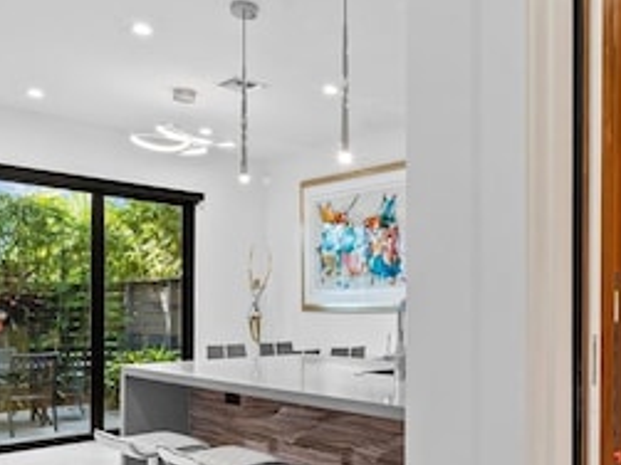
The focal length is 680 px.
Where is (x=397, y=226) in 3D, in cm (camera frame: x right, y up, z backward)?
(80, 4, -607)

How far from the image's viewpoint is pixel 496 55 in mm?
930

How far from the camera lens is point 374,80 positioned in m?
4.94

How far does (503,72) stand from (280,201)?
657cm

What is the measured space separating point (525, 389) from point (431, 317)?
18 cm

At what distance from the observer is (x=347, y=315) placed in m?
6.45

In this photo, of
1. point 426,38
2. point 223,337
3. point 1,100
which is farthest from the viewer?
point 223,337

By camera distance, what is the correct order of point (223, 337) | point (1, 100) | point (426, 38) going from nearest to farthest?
point (426, 38) < point (1, 100) < point (223, 337)

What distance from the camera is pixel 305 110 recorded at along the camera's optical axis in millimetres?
5734

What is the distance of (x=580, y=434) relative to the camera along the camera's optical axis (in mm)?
982

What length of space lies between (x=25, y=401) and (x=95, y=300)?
1.01m

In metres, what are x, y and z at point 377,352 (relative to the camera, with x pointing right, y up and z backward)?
(0.63, -1.11, -6.14)

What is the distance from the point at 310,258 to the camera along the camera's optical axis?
6899 mm

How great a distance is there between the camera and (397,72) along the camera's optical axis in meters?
4.74

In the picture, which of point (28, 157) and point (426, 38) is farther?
point (28, 157)

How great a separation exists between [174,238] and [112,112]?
144cm

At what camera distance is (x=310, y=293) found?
6.87 metres

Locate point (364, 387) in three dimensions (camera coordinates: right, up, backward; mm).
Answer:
(212, -582, -2505)

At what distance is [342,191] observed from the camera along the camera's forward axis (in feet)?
21.6

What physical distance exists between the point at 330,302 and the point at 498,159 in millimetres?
5768

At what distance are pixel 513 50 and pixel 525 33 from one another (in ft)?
0.09
